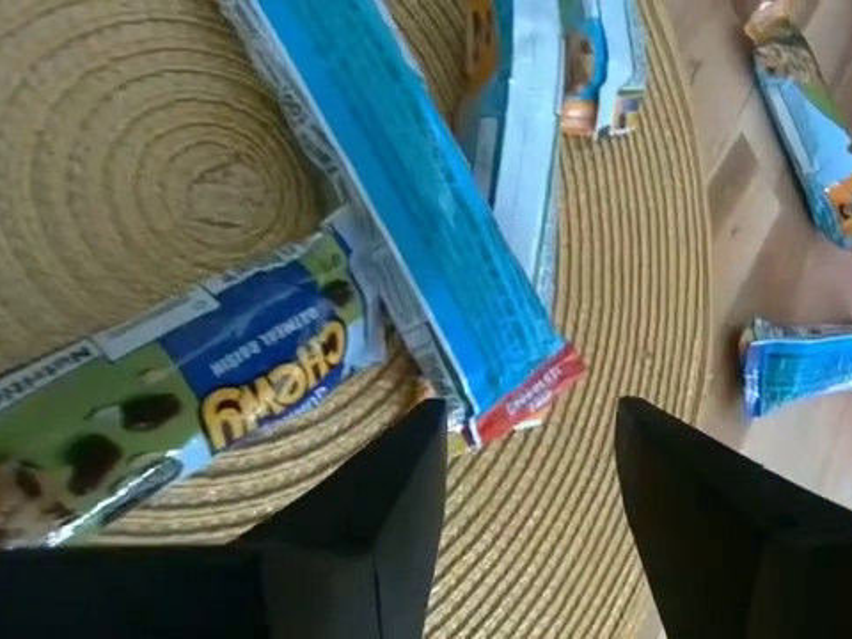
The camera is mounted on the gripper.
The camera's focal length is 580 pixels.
Operator: From the camera's view, to catch the blue bar at [414, 196] before it topples sideways into the green-and-blue bar at [165, 426], put the support on its right or left side?
Robot: Left
Operator: To slide the green-and-blue bar at [165, 426] to the nearest side edge of the photo, which way should it move, left or right?
Robot: Left
